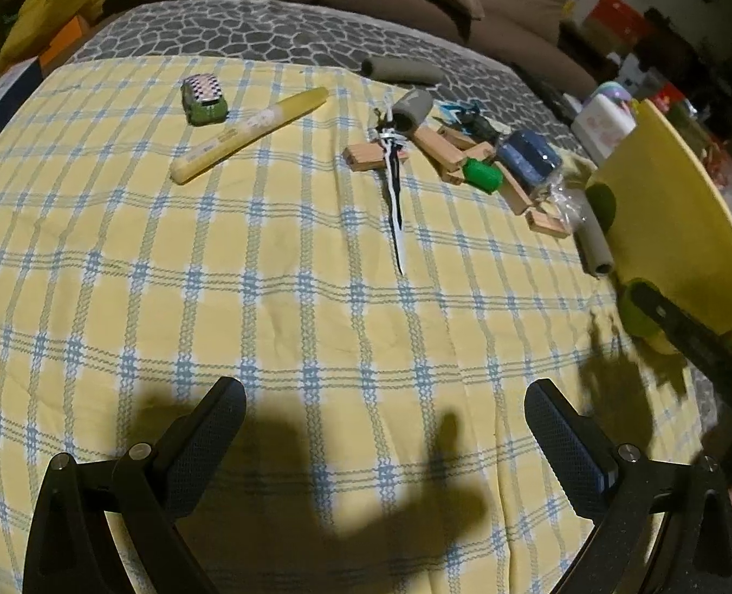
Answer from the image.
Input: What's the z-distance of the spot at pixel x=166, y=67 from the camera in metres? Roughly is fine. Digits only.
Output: 0.21
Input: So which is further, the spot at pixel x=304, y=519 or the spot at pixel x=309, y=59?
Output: spot at pixel x=309, y=59
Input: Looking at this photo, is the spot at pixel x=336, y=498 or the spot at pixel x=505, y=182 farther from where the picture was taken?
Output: spot at pixel x=505, y=182
